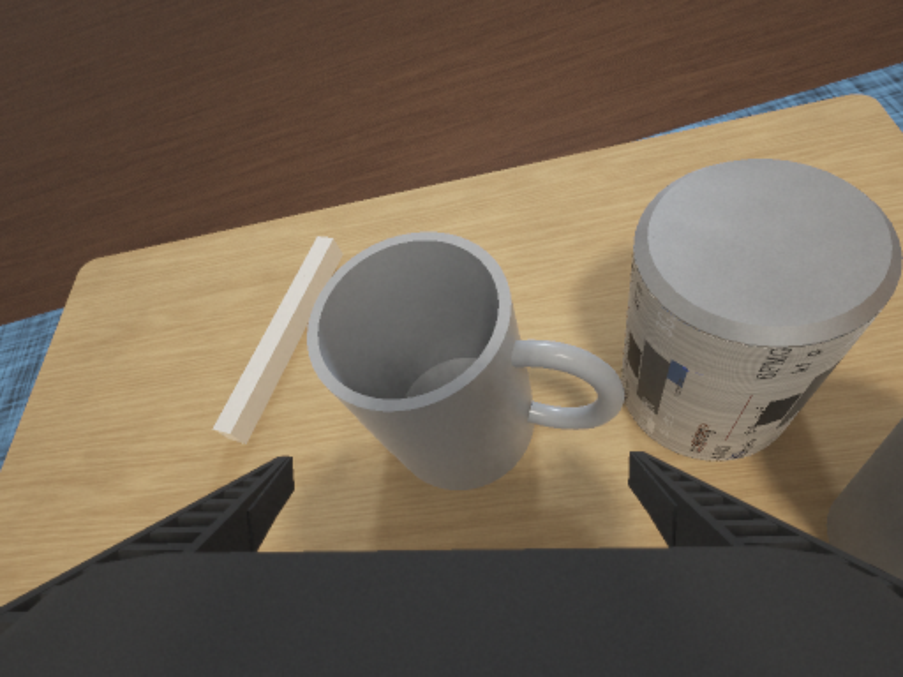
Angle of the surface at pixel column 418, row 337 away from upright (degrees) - 1 deg
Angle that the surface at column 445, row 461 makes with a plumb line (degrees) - 1 deg
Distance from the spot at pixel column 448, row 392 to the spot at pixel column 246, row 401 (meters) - 0.16m
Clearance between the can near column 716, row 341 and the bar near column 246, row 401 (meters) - 0.19m
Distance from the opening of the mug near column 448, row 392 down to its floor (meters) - 0.10m
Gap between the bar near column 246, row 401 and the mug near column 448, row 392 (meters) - 0.08m
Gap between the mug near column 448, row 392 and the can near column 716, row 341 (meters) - 0.01m
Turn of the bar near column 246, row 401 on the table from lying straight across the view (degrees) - 71 deg
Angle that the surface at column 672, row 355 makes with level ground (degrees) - 90 deg
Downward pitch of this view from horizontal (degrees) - 57 deg
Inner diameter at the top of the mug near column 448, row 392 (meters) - 0.07m
